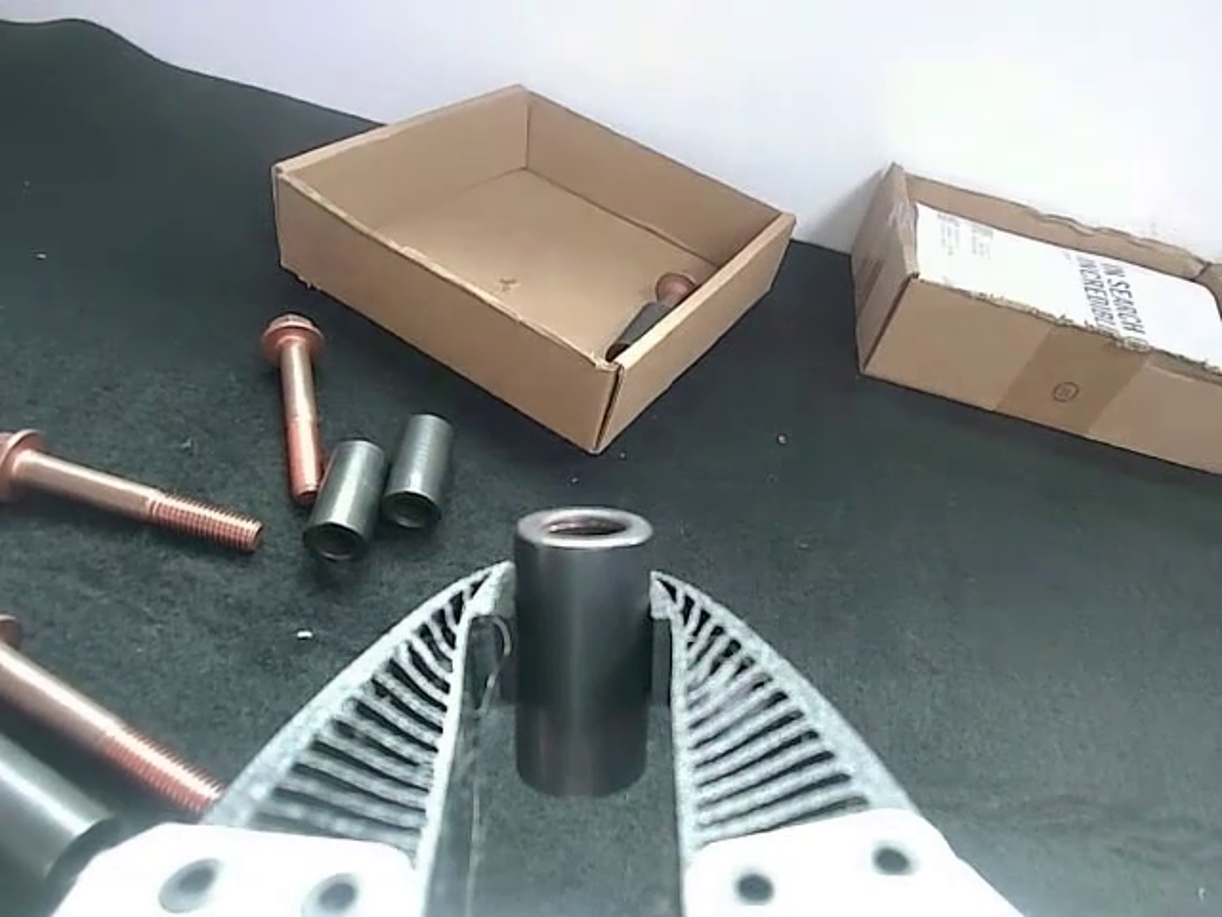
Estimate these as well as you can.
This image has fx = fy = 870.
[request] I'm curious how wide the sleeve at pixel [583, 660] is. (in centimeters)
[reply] 2.0 cm
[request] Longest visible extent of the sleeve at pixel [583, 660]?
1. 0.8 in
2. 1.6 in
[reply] 2.
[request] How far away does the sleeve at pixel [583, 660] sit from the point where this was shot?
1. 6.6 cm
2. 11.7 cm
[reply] 2.
